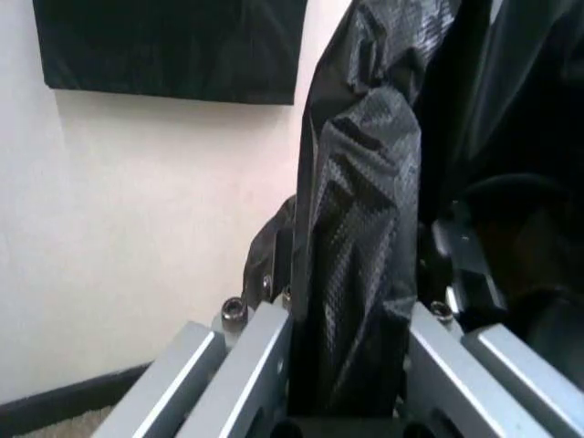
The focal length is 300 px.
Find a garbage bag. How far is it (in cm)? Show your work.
Pixel: (232, 50)
Endpoints: (41, 52), (298, 52)
Size in pixels = 298 - 41 = 257 px
Actual size ~ 30.5 cm
Distance = focal length * actual size / size in pixels = 300 * 30.5 / 257 = 35.6 cm
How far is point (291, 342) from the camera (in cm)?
8.8
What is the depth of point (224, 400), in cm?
6.2
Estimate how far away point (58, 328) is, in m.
0.437
